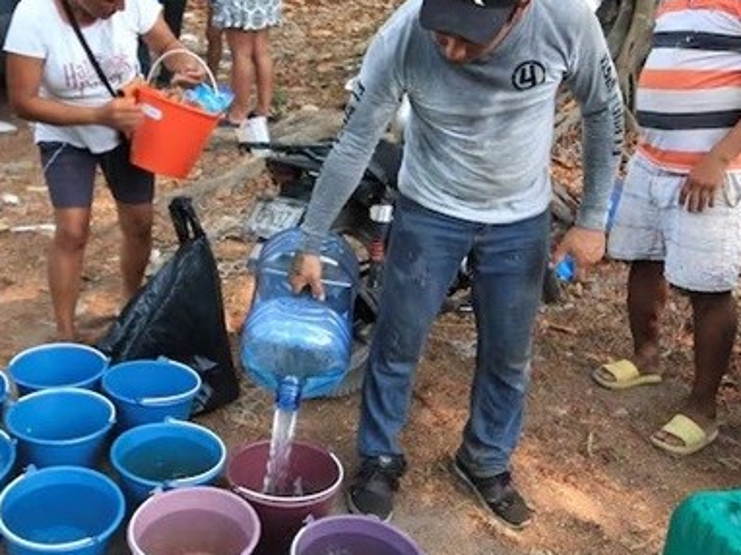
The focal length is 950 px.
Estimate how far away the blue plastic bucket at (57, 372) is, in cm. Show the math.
Endpoints: (6, 371), (109, 363)
True size ≈ 35.3 cm
Apparent size = sqrt((109 - 6)^2 + (371 - 363)^2) = 103 px
Distance = focal length * true size / apparent size = 950 * 35.3 / 103 = 325.6 cm
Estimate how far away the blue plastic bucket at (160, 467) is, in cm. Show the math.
Endpoints: (112, 472), (224, 443)
True size ≈ 35.5 cm
Apparent size = sqrt((224 - 112)^2 + (472 - 443)^2) = 116 px
Distance = focal length * true size / apparent size = 950 * 35.5 / 116 = 290.7 cm
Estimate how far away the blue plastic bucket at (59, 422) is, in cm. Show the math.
Endpoints: (2, 423), (116, 423)
True size ≈ 35.5 cm
Apparent size = 116 - 2 = 114 px
Distance = focal length * true size / apparent size = 950 * 35.5 / 114 = 295.8 cm
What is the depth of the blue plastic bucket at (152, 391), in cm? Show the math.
Endpoints: (102, 390), (202, 390)
True size ≈ 33.9 cm
Apparent size = 202 - 102 = 100 px
Distance = focal length * true size / apparent size = 950 * 33.9 / 100 = 322.1 cm
